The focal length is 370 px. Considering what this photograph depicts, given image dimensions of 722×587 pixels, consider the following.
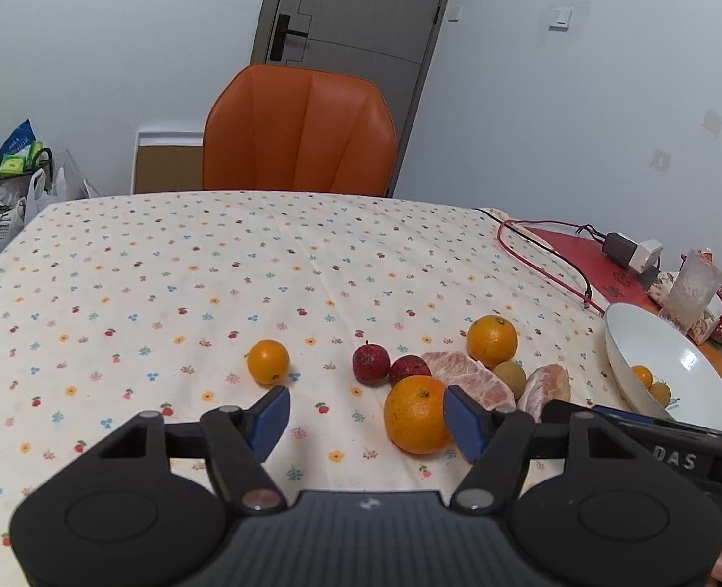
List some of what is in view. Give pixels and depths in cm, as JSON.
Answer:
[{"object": "tablecloth", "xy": [176, 282], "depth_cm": 26.7}]

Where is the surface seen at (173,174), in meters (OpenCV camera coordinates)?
(-0.871, -0.558, 1.477)

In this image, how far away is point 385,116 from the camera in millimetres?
868

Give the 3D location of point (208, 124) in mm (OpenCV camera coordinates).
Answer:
(-365, -405, 751)

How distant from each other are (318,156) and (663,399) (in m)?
0.908

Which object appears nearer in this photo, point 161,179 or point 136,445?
point 136,445

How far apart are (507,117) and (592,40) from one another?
48.0cm

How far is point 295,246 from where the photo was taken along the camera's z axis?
1.157 ft

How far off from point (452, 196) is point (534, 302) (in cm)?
130.1

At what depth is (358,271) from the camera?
1.108 ft

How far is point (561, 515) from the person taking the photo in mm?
48

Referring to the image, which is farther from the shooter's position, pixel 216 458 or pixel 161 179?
pixel 161 179

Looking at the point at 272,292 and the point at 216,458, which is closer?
the point at 216,458

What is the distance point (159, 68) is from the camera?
1.259 meters

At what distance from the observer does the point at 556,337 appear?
0.317 m

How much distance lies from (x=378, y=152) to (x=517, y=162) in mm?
623

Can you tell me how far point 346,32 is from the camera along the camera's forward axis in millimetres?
1444

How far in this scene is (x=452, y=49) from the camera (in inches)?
57.33
